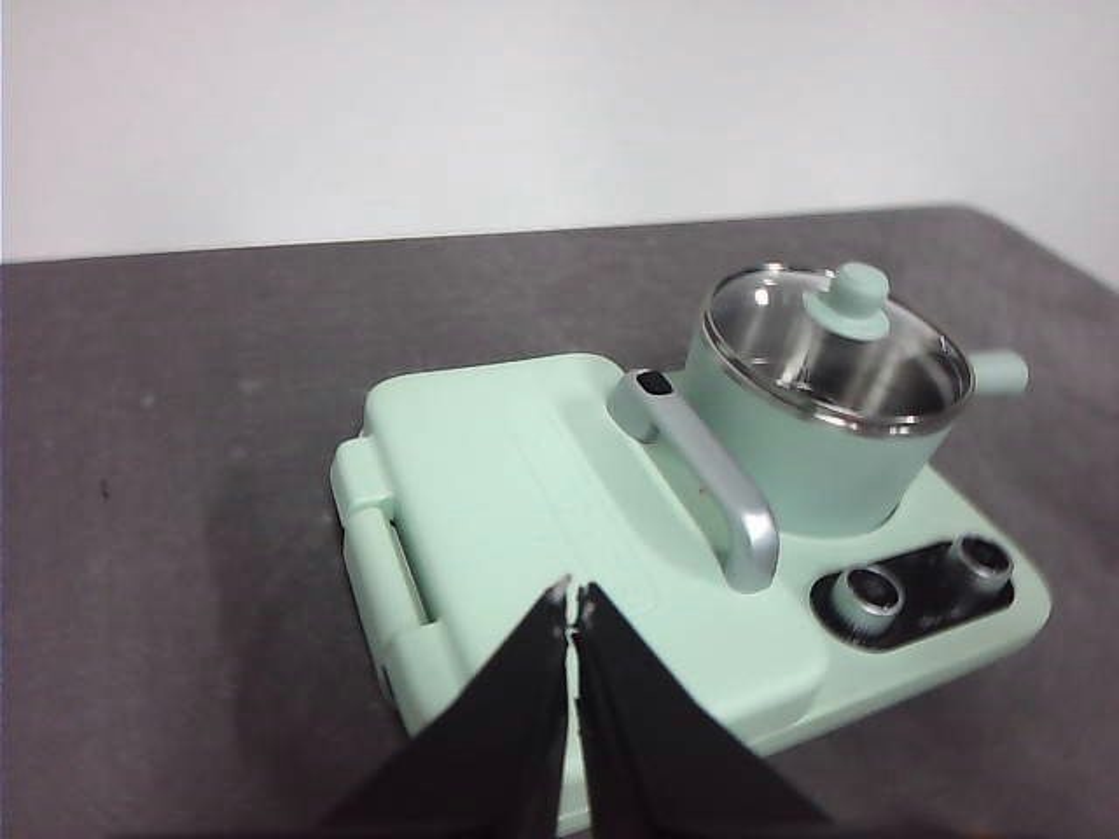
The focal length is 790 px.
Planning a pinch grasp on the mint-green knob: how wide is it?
approximately 4.4 centimeters

